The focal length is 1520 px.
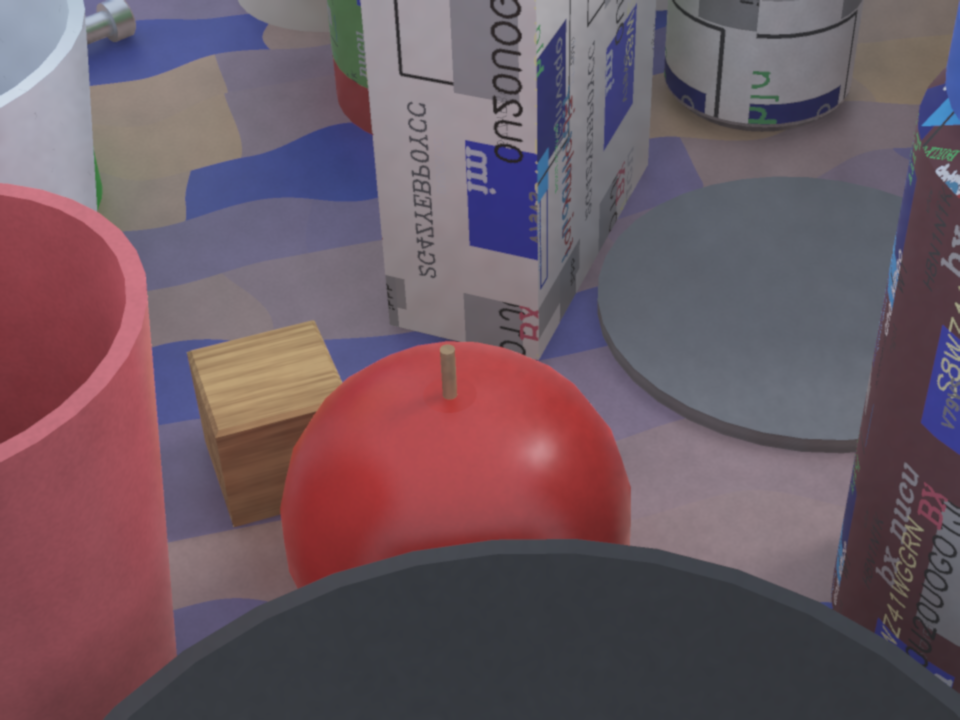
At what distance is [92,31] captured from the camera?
464mm

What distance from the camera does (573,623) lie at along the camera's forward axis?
241mm

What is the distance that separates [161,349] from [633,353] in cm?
11.1

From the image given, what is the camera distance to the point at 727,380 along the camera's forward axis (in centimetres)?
34.1

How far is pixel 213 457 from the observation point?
321 millimetres

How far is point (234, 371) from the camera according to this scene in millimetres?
312

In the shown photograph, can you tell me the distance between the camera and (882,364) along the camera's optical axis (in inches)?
9.63

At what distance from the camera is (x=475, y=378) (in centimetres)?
26.2

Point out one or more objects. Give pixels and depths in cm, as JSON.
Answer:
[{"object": "block", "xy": [259, 410], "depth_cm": 30.3}]

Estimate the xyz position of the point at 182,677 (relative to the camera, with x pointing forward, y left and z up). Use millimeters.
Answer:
(220, 43, -46)

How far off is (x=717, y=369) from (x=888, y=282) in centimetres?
10.3

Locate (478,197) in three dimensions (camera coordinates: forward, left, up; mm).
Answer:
(329, 0, 35)

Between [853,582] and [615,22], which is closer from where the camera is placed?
[853,582]

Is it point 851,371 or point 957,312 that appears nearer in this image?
point 957,312

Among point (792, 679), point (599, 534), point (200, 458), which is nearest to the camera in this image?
point (792, 679)

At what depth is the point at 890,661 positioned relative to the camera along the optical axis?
21.7cm

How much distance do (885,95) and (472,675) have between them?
258 mm

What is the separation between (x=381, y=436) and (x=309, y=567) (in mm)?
27
